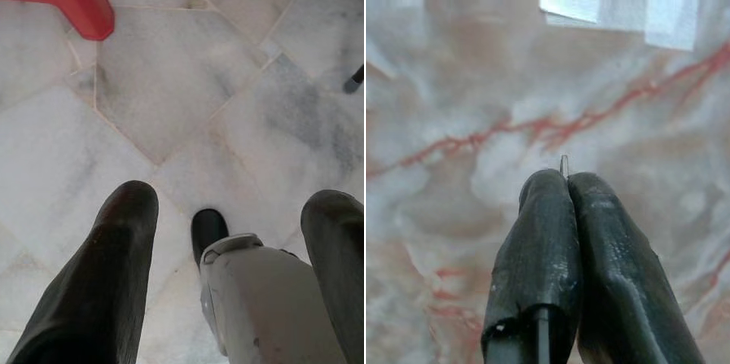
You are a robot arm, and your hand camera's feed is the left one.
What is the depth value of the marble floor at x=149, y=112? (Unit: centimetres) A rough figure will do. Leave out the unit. 65
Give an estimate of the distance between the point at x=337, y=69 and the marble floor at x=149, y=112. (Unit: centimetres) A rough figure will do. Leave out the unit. 38
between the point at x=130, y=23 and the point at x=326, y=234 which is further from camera point at x=130, y=23
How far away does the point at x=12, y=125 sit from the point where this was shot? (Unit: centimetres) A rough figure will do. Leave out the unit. 67
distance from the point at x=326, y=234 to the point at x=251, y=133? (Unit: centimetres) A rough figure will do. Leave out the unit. 57
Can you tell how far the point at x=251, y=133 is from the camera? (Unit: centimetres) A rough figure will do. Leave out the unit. 64
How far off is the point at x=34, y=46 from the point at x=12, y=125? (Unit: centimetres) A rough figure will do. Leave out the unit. 16
